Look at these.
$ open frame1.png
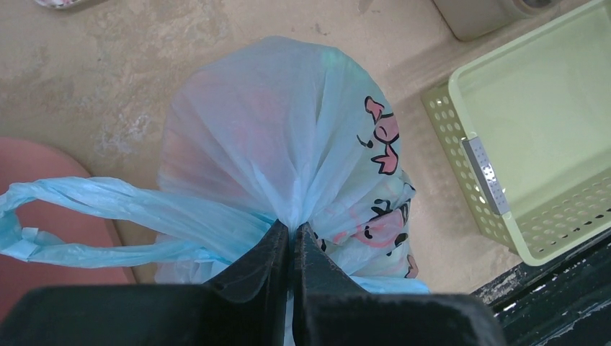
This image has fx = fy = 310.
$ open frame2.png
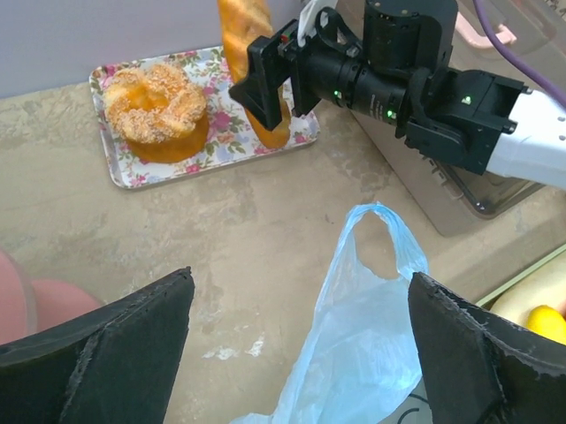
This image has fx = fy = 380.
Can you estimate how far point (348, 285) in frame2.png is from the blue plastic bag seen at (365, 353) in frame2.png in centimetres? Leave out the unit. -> 7.7
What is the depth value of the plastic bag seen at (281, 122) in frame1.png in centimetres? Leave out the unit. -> 17.2
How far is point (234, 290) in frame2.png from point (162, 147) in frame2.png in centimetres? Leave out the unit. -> 20.6
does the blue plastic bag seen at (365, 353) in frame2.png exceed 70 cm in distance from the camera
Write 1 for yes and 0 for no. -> 0
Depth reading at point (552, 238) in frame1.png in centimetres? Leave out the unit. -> 32.1
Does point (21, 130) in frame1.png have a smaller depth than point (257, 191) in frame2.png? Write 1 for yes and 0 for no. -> 1
